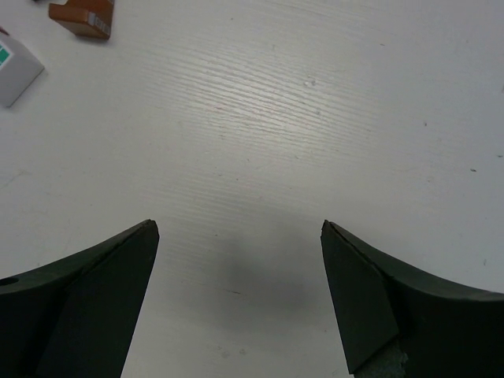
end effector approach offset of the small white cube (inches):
5
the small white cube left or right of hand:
left
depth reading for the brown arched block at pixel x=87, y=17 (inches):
8
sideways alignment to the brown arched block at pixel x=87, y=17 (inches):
4 left
